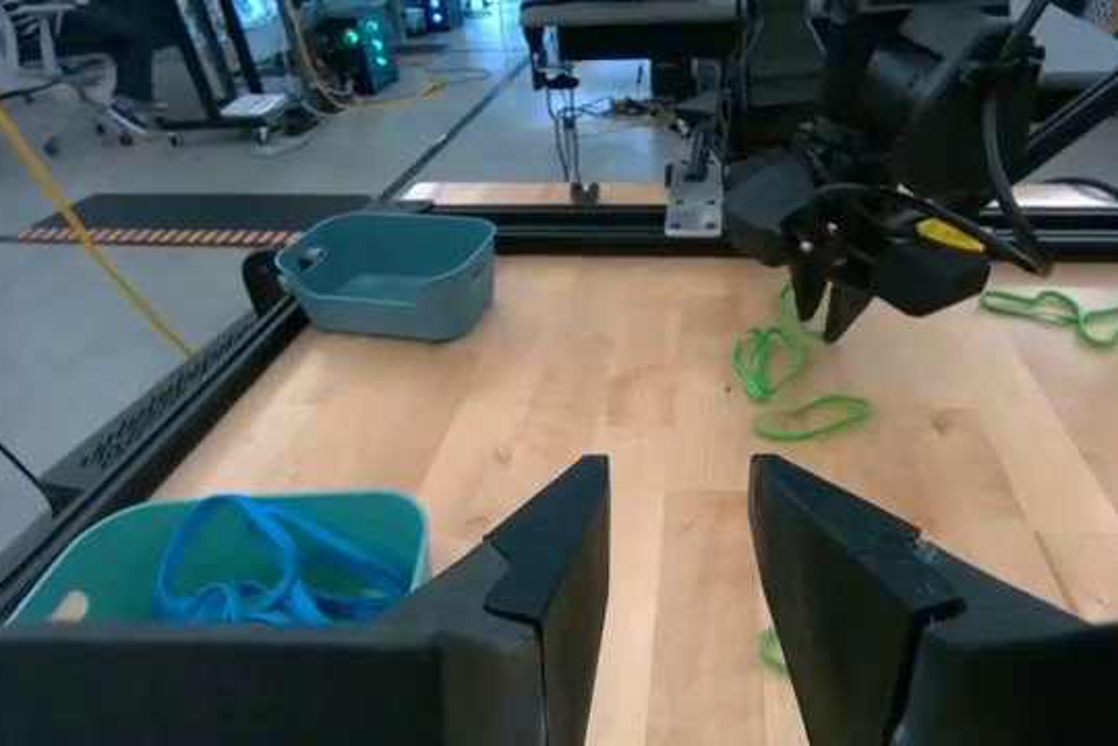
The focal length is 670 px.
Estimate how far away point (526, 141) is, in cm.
351.0
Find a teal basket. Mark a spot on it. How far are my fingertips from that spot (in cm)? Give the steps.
Where the fingertips would meet: at (682, 496), depth: about 11.0 cm
Teal basket: at (392, 272), depth: about 57.9 cm
Ahead = object depth - fingertip depth = 57.9 - 11.0 = 46.9 cm
Right of the fingertips: about -20.8 cm
Down from the fingertips: about -11.2 cm
Total distance = sqrt(ahead^2 + right^2 + down^2) = sqrt(46.9^2 + (-20.8)^2 + (-11.2)^2) = 52.5 cm
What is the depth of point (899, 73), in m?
0.309
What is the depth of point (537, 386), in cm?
45.8
